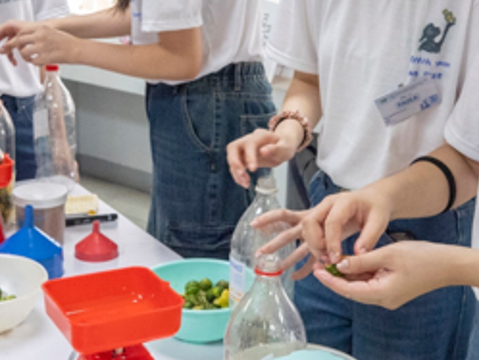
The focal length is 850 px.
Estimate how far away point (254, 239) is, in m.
1.284
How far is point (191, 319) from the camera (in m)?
1.401
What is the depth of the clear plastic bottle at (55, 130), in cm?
236.7
